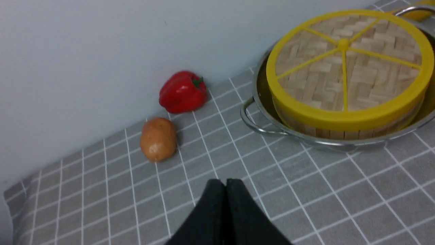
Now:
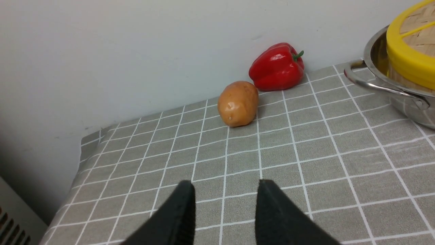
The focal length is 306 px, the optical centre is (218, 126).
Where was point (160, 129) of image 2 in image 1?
[88, 171]
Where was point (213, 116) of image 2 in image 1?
[136, 148]
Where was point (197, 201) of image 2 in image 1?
out of view
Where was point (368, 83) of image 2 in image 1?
[260, 127]
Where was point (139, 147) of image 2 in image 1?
[73, 196]
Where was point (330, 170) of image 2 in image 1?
hidden
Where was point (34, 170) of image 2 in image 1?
out of view
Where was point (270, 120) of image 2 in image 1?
[189, 147]
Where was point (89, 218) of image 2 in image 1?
out of view
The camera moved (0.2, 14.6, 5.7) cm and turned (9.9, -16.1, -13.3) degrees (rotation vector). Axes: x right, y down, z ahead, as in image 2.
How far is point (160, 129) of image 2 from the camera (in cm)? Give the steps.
Match in image 1: (88, 171)
Lens distortion: small
Without the rotation = (88, 171) rotated by (-9.9, 16.1, 13.3) degrees = (166, 200)
Shift in y = 200 − 129 = 71 px
Pixels from centre = 200 − 126 = 74 px
Depth = (focal length × move down − pixels from centre × move ahead) / shift = (306 × 14.6 − 74 × 5.7) / 71 = (4467.6 − 421.8) / 71 = 4045.8 / 71 = 57.0 cm
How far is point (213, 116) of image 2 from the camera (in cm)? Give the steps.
Match in image 1: (136, 148)
Lens distortion: small
Without the rotation = (136, 148) rotated by (-9.9, 16.1, 13.3) degrees = (214, 191)
Shift in y = 191 − 116 = 75 px
Pixels from centre = 191 − 126 = 65 px
Depth = (focal length × move down − pixels from centre × move ahead) / shift = (306 × 14.6 − 65 × 5.7) / 75 = (4467.6 − 370.5) / 75 = 4097.1 / 75 = 54.6 cm
